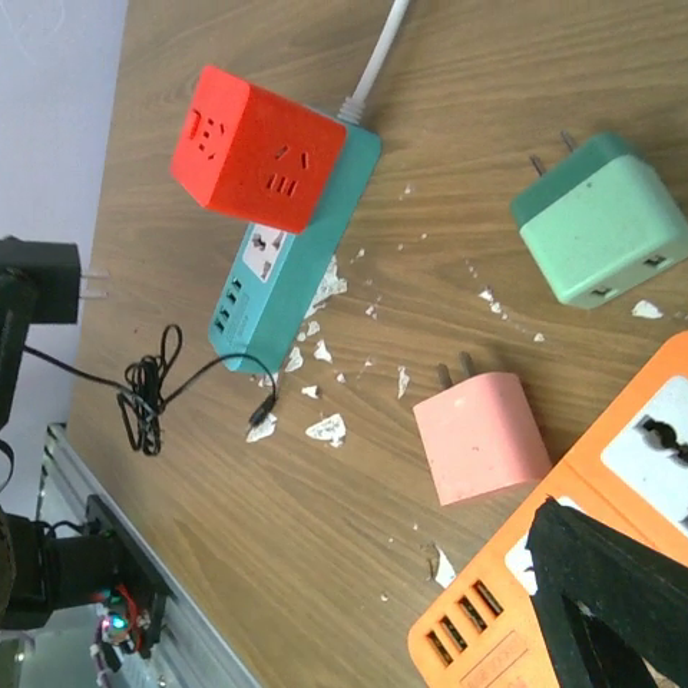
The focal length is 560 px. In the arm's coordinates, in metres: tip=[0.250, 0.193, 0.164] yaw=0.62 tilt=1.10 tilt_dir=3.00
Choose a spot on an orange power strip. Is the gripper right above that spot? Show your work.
Orange power strip: pixel (476, 638)
Going straight down, the gripper lands at: (611, 502)
Offset right in the picture ~ -0.051 m
Offset up in the picture ~ -0.049 m
Picture right, in the arm's axes = (cos(yaw), sin(yaw)) = (cos(0.62), sin(0.62)) = (0.814, 0.581)
Picture up, in the arm's axes = (-sin(yaw), cos(yaw)) = (-0.581, 0.814)
Move = offset right * picture right + offset up * picture up = -0.051 * (0.814, 0.581) + (-0.049) * (-0.581, 0.814) = (-0.013, -0.070) m
Goal = tip + move = (0.250, 0.193) + (-0.013, -0.070) = (0.237, 0.123) m
Distance to move = sqrt((-0.013)**2 + (-0.070)**2) = 0.071 m
Lined up (within 0.02 m)? 0.071 >= 0.02, so no
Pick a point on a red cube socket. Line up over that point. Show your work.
Red cube socket: pixel (254, 156)
Going straight down, the gripper lands at: (611, 502)
Offset right in the picture ~ -0.116 m
Offset up in the picture ~ 0.151 m
Picture right, in the arm's axes = (cos(yaw), sin(yaw)) = (cos(0.62), sin(0.62)) = (0.814, 0.581)
Picture up, in the arm's axes = (-sin(yaw), cos(yaw)) = (-0.581, 0.814)
Move = offset right * picture right + offset up * picture up = -0.116 * (0.814, 0.581) + 0.151 * (-0.581, 0.814) = (-0.182, 0.056) m
Goal = tip + move = (0.250, 0.193) + (-0.182, 0.056) = (0.068, 0.249) m
Distance to move = sqrt((-0.182)**2 + 0.056**2) = 0.190 m
Lined up before the move (within 0.02 m)? 0.190 >= 0.02, so no
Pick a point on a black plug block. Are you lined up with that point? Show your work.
Black plug block: pixel (50, 265)
Going straight down, the gripper lands at: (611, 502)
Offset right in the picture ~ -0.175 m
Offset up in the picture ~ 0.101 m
Picture right, in the arm's axes = (cos(yaw), sin(yaw)) = (cos(0.62), sin(0.62)) = (0.814, 0.581)
Picture up, in the arm's axes = (-sin(yaw), cos(yaw)) = (-0.581, 0.814)
Move = offset right * picture right + offset up * picture up = -0.175 * (0.814, 0.581) + 0.101 * (-0.581, 0.814) = (-0.201, -0.019) m
Goal = tip + move = (0.250, 0.193) + (-0.201, -0.019) = (0.049, 0.174) m
Distance to move = sqrt((-0.201)**2 + (-0.019)**2) = 0.202 m
Lined up (within 0.02 m)? 0.202 >= 0.02, so no
